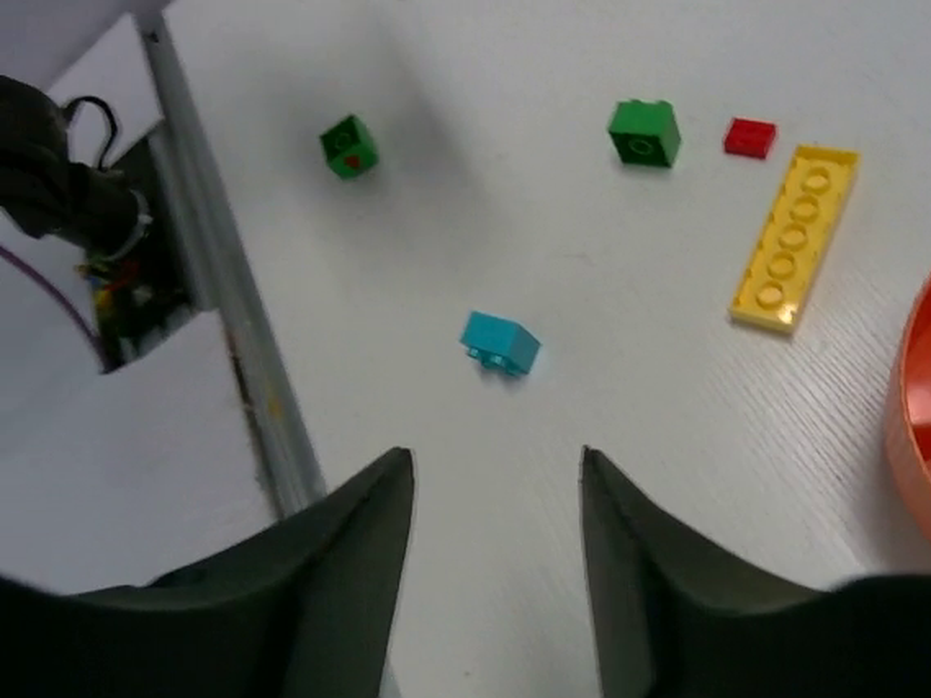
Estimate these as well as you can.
Query: Suppose a haze effect is added that grows stronger toward the bottom of the picture; which of the small teal brick seen at (499, 342) or the tiny red brick seen at (750, 138) looks hazier?
A. the small teal brick
B. the tiny red brick
Result: A
Query: Would it be wrong to say the gripper is to the left of the green brick seen at (642, 128) in the wrist camera image?
A. no
B. yes
Result: A
Query: If the green brick seen at (642, 128) is tapped gently on its right side as the camera sees it, so it shifts a bit, are the small teal brick seen at (499, 342) and the green brick seen at (642, 128) closer together or further apart afterwards?
A. further apart
B. closer together
Result: B
Query: Which side edge of the image, right or left, would the long yellow plate seen at (815, 185) reach first if pushed sideways along the shortest route out?
A. right
B. left
Result: A
Query: Taking rightward in the camera view as positive, is the sideways position of the tiny red brick seen at (750, 138) minus that of the gripper positive or negative?
A. negative
B. positive
Result: B
